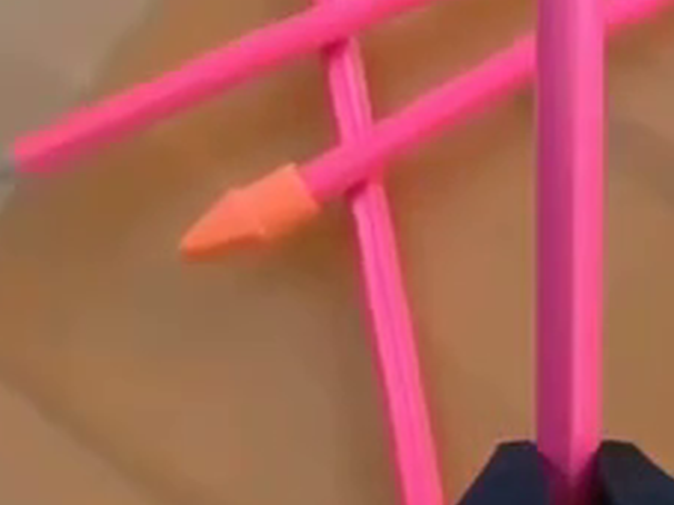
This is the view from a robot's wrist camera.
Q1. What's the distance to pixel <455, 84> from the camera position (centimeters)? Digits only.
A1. 17.4

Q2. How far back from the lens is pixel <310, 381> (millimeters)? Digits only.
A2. 182

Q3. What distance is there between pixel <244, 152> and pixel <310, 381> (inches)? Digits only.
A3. 1.8

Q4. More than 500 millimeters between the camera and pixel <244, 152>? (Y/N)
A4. N

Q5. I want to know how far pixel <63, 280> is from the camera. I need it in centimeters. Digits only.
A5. 19.9

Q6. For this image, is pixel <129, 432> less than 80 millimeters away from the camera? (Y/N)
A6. N

